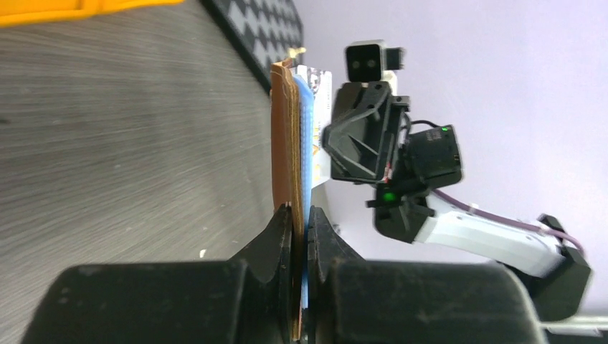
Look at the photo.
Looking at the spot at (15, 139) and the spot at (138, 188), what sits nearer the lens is the spot at (15, 139).
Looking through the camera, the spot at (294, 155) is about 4.1 inches away.
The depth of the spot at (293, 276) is 4.1 inches.
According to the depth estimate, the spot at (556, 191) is 27.4 inches from the camera.
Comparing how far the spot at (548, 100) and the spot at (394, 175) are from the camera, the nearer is the spot at (394, 175).
